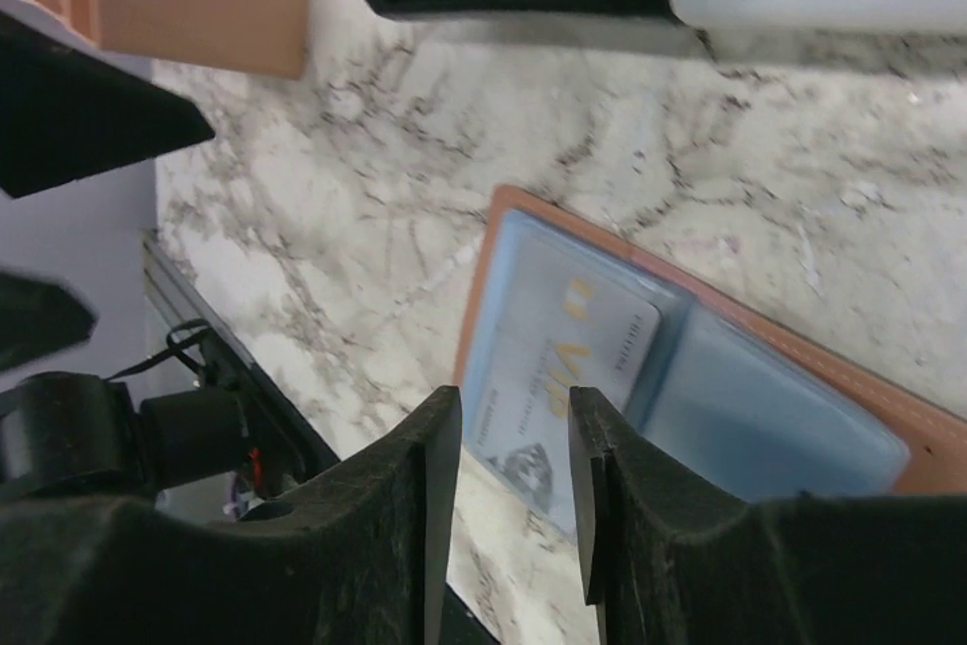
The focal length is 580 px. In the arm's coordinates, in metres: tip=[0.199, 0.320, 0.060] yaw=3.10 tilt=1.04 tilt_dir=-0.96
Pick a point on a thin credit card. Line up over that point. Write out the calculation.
Thin credit card: at (575, 329)
Where the gripper would land: (604, 377)
Gap right in the picture ≈ -0.011 m
Gap up in the picture ≈ 0.014 m
Picture right, in the arm's axes = (cos(yaw), sin(yaw)) = (cos(3.10), sin(3.10)) = (-0.999, 0.042)
Picture up, in the arm's axes = (-sin(yaw), cos(yaw)) = (-0.042, -0.999)
Move = gap right × picture right + gap up × picture up = -0.011 × (-0.999, 0.042) + 0.014 × (-0.042, -0.999) = (0.010, -0.014) m
New position = tip + move = (0.199, 0.320) + (0.010, -0.014) = (0.209, 0.306) m
Distance to move = √(0.010² + (-0.014)²) = 0.017 m
Lined up before the move (within 0.02 m)? 0.017 < 0.02, so yes
